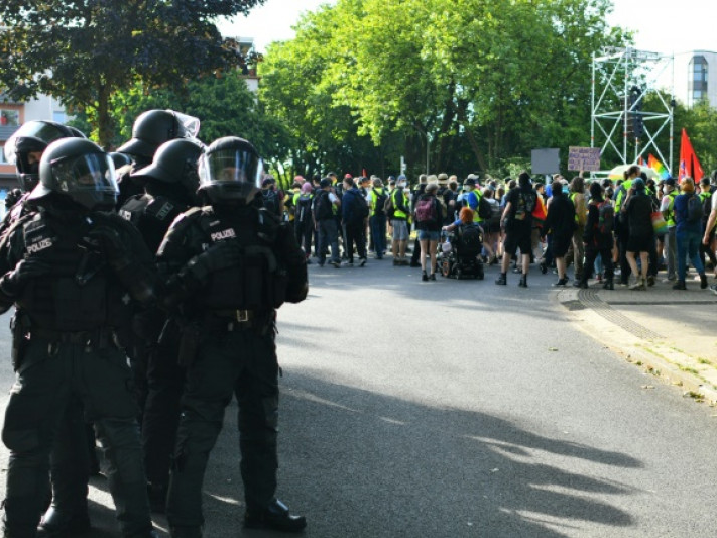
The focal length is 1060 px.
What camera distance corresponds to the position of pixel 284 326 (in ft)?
40.9

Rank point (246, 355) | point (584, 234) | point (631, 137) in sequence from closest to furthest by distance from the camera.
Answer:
point (246, 355) < point (584, 234) < point (631, 137)

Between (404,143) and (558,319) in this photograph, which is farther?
(404,143)

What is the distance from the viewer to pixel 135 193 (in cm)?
623

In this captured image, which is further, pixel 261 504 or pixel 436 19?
pixel 436 19

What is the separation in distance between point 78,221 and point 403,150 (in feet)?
187

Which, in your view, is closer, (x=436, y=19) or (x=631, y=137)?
(x=436, y=19)

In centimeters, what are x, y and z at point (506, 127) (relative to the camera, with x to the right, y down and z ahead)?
(682, -649, 4835)

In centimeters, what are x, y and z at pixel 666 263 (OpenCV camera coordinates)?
(577, -9, 1965)

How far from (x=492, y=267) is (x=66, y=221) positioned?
60.1 feet

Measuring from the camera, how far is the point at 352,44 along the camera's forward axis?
50.2m

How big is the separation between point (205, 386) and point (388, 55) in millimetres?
43061

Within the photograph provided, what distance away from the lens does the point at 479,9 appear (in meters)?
45.3

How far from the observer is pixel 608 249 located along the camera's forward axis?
55.1 feet

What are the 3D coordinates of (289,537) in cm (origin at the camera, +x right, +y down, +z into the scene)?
(-31, 123, 485)

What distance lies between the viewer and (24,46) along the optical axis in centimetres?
2594

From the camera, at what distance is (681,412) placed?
25.8ft

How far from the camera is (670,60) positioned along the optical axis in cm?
4373

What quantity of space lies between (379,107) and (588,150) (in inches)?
676

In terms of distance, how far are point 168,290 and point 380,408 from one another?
3.38 meters

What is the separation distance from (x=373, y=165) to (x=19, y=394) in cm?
6154

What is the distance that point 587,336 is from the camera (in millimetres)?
11991

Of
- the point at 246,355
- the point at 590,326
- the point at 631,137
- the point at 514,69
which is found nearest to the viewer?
the point at 246,355
